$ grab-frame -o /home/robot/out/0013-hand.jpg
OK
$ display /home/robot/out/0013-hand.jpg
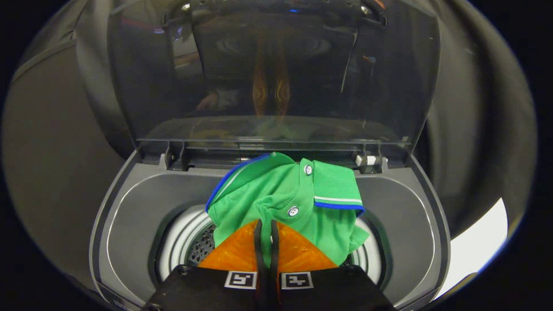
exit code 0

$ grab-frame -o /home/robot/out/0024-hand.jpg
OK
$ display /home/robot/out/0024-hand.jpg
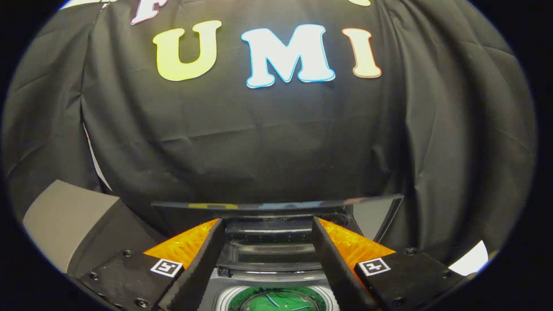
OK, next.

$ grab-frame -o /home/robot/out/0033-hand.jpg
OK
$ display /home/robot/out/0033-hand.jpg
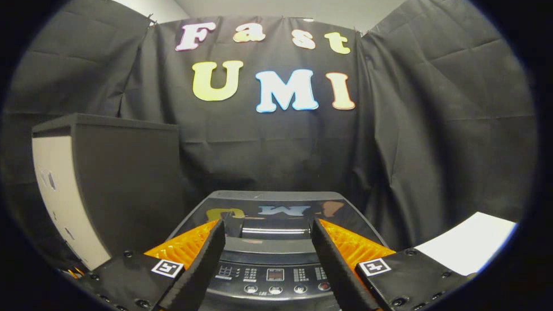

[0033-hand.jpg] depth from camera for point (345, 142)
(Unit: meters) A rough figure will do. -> 1.03m
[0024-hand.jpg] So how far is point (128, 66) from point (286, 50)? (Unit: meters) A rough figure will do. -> 0.72m
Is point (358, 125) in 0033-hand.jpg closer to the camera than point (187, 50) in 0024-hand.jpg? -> nope
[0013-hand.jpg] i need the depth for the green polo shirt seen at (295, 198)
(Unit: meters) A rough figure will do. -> 0.14m
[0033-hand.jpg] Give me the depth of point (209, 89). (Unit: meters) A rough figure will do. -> 0.97m
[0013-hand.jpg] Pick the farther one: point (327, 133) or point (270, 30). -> point (327, 133)
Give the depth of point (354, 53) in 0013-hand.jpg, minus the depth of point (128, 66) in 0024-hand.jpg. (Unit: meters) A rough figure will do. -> -0.41m
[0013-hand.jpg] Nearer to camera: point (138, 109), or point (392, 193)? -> point (138, 109)
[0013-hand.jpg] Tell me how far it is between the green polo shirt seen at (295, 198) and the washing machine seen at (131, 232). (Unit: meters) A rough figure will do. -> 0.18m
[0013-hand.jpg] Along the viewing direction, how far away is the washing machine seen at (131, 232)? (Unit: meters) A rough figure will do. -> 0.13m
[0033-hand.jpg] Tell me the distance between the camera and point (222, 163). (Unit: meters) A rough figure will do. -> 0.95m
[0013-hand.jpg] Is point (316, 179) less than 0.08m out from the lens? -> nope
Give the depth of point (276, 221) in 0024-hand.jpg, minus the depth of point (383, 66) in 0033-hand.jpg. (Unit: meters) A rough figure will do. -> -0.73m
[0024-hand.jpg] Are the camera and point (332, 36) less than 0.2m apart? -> nope
